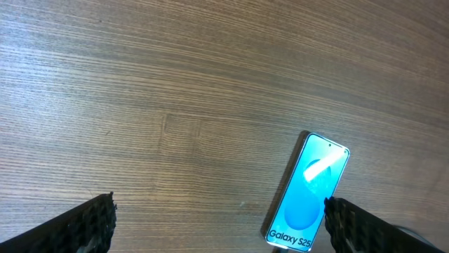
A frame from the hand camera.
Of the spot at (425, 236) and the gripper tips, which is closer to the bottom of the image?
The spot at (425, 236).
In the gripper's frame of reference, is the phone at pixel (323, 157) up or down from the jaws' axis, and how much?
Down: 88 millimeters.
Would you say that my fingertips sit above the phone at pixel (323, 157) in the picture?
No.
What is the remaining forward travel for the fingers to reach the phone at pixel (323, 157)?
171 millimeters.
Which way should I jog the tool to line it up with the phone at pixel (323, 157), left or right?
Right.
